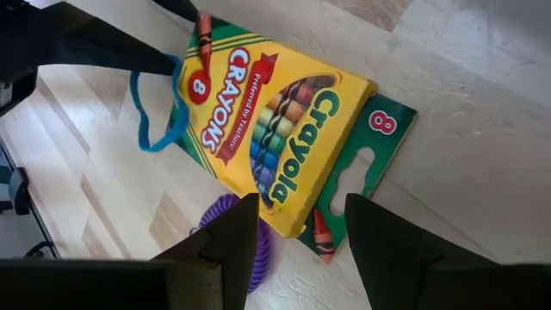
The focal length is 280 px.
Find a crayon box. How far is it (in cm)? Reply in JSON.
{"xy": [274, 102], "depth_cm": 11.9}
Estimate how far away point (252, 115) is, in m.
0.125
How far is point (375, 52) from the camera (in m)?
0.105
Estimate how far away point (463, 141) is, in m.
0.092
